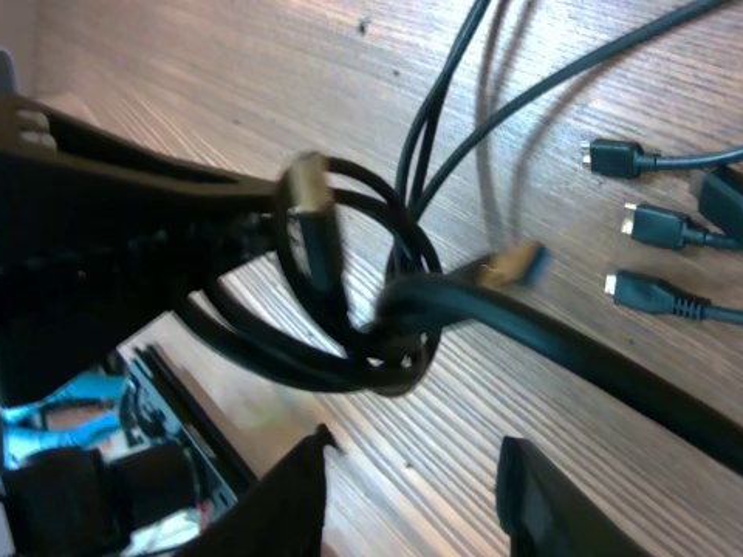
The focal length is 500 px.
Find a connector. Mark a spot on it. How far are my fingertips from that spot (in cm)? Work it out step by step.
Where the fingertips would meet: at (417, 461), depth ~ 9.5 cm
Connector: at (643, 293), depth ~ 21.3 cm
Forward = object depth - fingertip depth = 21.3 - 9.5 = 11.8 cm
Right of the fingertips ~ 9.6 cm
Down from the fingertips ~ -2.8 cm
Straight-line distance = sqrt(forward**2 + right**2 + down**2) = sqrt(11.8**2 + 9.6**2 + (-2.8)**2) = 15.5 cm
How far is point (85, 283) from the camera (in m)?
0.104
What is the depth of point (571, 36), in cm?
22.6
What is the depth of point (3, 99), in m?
0.118
